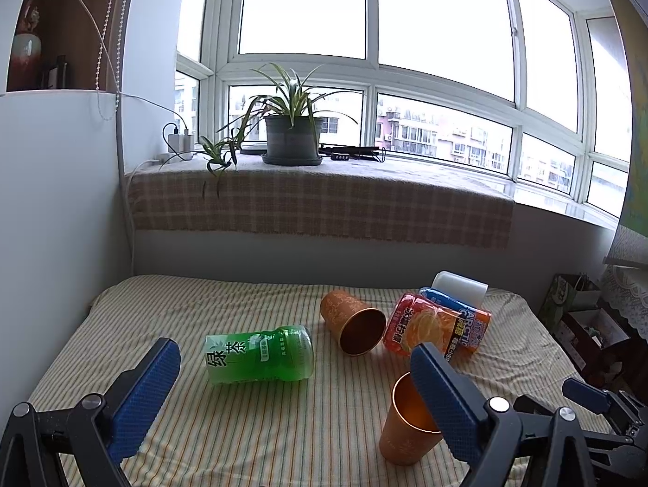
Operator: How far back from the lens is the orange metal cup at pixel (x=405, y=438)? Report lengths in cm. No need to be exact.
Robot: 19 centimetres
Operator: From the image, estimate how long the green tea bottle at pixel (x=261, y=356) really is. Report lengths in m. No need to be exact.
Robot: 0.12 metres
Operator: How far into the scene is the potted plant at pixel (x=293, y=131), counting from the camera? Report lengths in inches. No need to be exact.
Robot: 23 inches
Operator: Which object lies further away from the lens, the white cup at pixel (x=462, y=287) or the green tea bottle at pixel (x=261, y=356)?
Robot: The white cup
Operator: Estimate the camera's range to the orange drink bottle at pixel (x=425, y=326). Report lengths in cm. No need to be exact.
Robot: 32 centimetres
